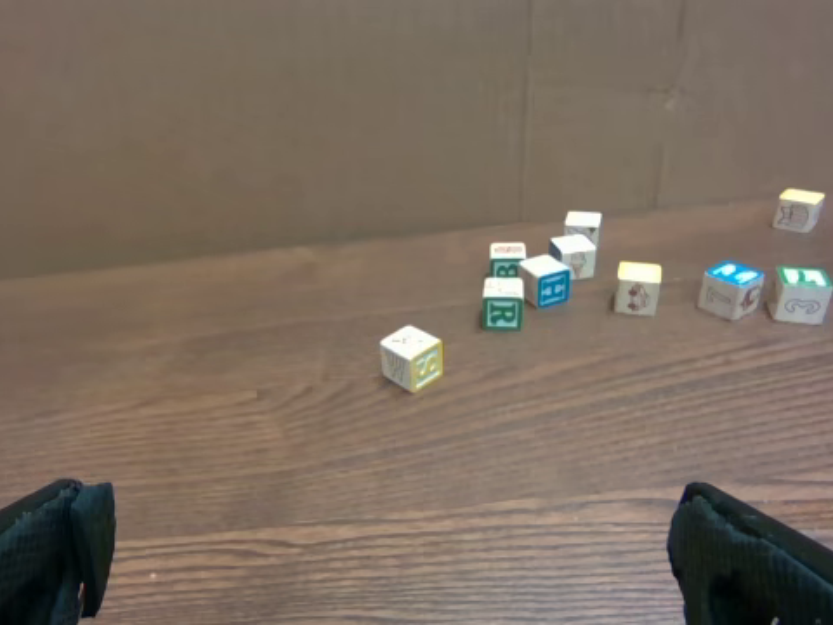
**Looking at the image, does the cream cube at pixel column 570, row 249 sit to the right of the end effector? (yes/no)**
yes

**How far forward must the end effector still travel before its fingertips come level with the white cube at pixel column 806, row 287?**
29.4 centimetres

**is the white cube at pixel column 806, row 287 on the gripper's right side
(yes/no)**
yes

**gripper pushed 80 centimetres where it points... still short of the cream cube at pixel column 570, row 249? (yes/no)**
no

